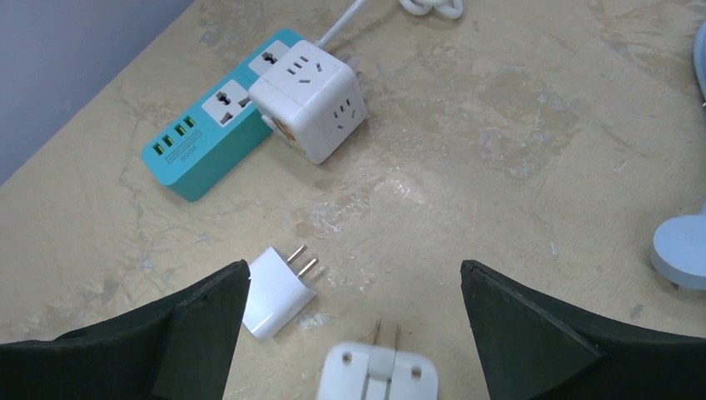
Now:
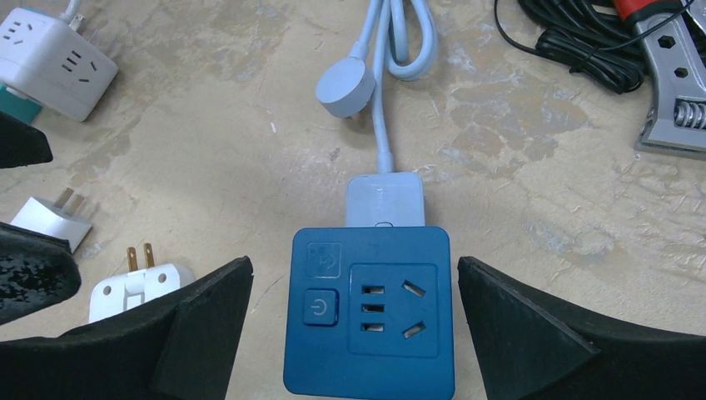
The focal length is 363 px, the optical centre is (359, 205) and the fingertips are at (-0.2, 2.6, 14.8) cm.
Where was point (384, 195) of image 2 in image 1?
out of view
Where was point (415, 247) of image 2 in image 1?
out of view
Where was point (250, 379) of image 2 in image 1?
out of view
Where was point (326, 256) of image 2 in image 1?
out of view
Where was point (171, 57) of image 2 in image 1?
[428, 120]
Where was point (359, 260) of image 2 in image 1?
out of view
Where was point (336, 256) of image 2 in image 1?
out of view
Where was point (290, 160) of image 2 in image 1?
[573, 298]
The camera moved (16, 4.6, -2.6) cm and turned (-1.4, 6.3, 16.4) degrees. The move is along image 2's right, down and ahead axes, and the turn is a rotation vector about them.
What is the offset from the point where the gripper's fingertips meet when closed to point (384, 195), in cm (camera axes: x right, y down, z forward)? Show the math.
In image 1: out of view, so can't triangulate
Depth by eye: about 20.0 cm
Right of the camera = (x - centre x) * depth / focal length = (384 - 359) * 20.0 / 363 = 1.4 cm
Down from the camera = (y - centre y) * depth / focal length = (195 - 205) * 20.0 / 363 = -0.6 cm
From the fingertips = (right, down, depth) - fingertips = (1.4, -0.6, 20.0) - (-0.2, 2.6, 14.8) = (1.6, -3.2, 5.2) cm
Between the fingers? no
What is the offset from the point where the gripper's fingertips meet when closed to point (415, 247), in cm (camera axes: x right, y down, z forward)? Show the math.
In image 1: out of view, so can't triangulate
Depth by eye: about 12.9 cm
Right of the camera = (x - centre x) * depth / focal length = (415 - 359) * 12.9 / 363 = 2.0 cm
Down from the camera = (y - centre y) * depth / focal length = (247 - 205) * 12.9 / 363 = 1.5 cm
From the fingertips = (right, down, depth) - fingertips = (2.0, 1.5, 12.9) - (-0.2, 2.6, 14.8) = (2.2, -1.1, -1.9) cm
Between the fingers? no
